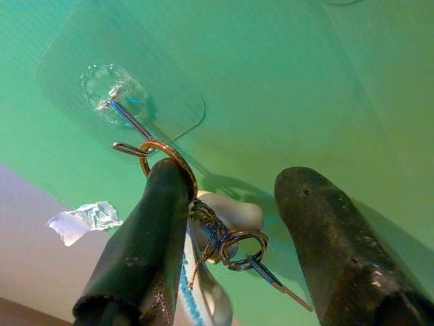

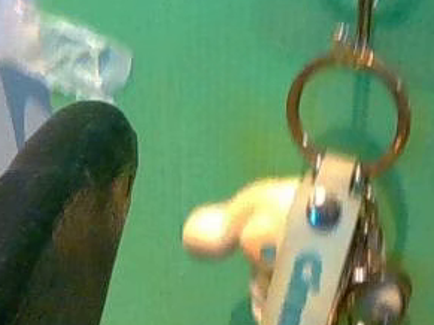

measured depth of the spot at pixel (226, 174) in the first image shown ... 0.124 m.
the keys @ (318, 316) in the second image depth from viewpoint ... 0.132 m.
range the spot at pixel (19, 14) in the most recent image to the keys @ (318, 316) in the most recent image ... 0.136 m.
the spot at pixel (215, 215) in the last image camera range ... 0.148 m.
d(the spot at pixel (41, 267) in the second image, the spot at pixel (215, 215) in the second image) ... 0.082 m.
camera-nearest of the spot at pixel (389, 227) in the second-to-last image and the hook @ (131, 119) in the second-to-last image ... The hook @ (131, 119) in the second-to-last image.
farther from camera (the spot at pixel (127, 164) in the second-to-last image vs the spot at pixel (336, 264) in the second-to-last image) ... The spot at pixel (127, 164) in the second-to-last image.
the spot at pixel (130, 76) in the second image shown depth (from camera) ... 0.181 m.
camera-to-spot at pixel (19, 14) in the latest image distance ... 0.200 m.
